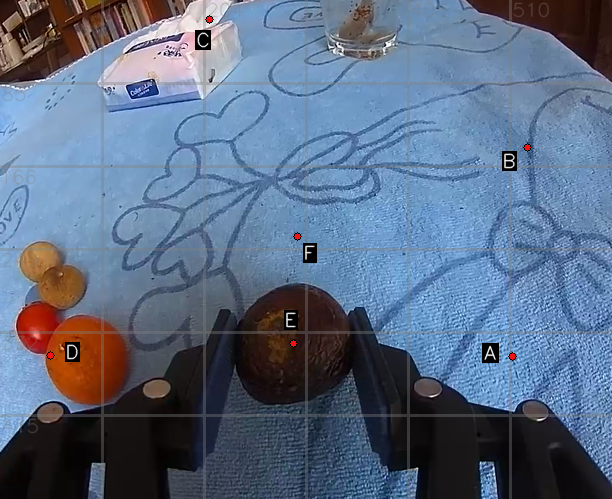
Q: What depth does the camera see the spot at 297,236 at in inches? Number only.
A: 7.0
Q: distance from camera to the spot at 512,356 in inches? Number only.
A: 4.7
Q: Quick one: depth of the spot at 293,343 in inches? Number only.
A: 4.2
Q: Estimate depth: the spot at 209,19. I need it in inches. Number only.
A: 11.9
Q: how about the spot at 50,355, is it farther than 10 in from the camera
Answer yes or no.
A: No.
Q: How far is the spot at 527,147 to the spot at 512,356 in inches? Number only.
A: 4.8
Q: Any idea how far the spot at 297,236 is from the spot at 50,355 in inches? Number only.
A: 5.0
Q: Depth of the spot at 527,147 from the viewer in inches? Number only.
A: 6.9
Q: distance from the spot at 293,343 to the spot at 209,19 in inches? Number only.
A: 13.0
